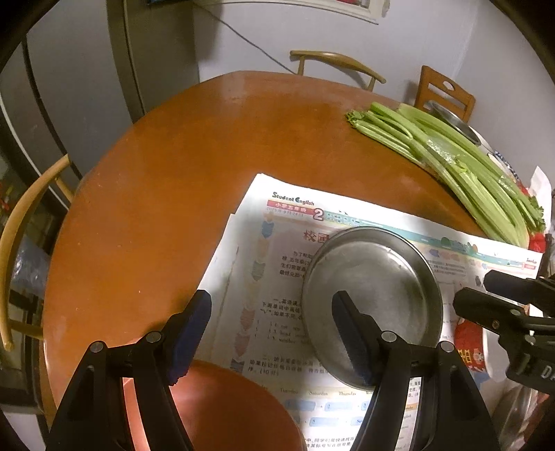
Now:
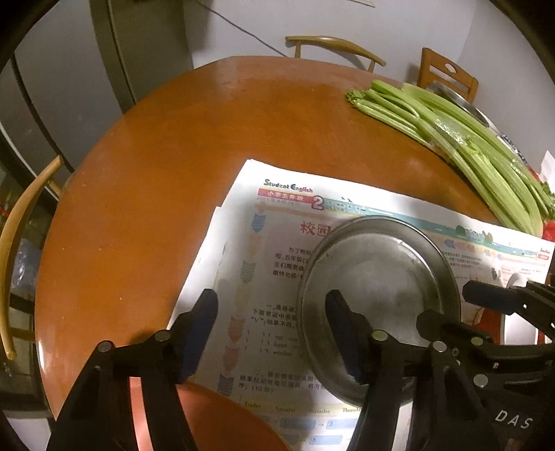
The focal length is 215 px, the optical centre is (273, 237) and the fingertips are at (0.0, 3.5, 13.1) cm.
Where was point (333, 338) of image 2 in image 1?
[337, 333]
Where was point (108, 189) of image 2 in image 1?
[122, 193]
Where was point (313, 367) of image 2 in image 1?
[315, 355]
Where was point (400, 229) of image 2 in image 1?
[390, 239]
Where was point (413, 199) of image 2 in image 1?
[402, 213]
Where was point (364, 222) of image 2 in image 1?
[357, 232]
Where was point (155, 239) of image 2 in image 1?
[173, 241]
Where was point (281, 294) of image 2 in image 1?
[286, 290]
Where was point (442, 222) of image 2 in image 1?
[428, 234]
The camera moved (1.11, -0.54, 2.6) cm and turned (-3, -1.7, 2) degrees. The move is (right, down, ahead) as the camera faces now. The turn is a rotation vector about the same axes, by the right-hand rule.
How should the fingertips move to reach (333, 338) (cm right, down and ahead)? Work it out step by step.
Same point in image 1: (337, 333)
Lens distortion: too large to triangulate
Estimated depth ≈ 12.6 cm
Right of the camera ≈ 3.9 cm
Down from the camera ≈ 6.6 cm
From the fingertips = (right, down, depth) - fingertips = (3.9, 6.6, 12.6) - (0.0, 3.5, 13.1) = (3.9, 3.1, -0.5) cm
Between the fingers? no
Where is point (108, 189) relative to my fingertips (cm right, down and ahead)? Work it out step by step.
Same point in image 1: (122, 193)
Lens distortion: too large to triangulate
Estimated depth ≈ 17.7 cm
Right of the camera ≈ -18.0 cm
Down from the camera ≈ -5.2 cm
From the fingertips = (right, down, depth) - fingertips = (-18.0, -5.2, 17.7) - (0.0, 3.5, 13.1) = (-18.0, -8.7, 4.6) cm
Between the fingers? no
